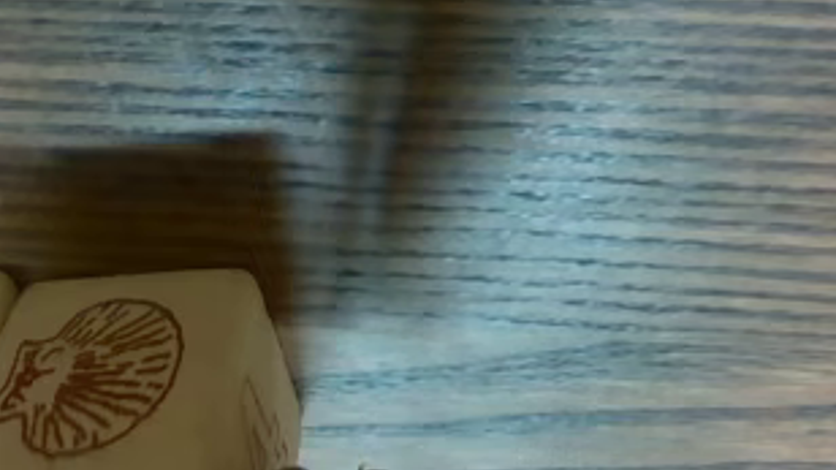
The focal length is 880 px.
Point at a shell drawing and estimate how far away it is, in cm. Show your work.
Position in the image: (93, 376)
Opposite edges: (17, 420), (179, 331)
Size in the image = √((179 − 17)² + (420 − 331)²) = 185 px
Real size ≈ 1.8 cm
Depth = focal length × real size / size in the image = 880 × 1.8 / 185 = 8.6 cm
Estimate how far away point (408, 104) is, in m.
0.086
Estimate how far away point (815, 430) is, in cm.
11.0
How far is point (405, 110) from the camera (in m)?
0.087
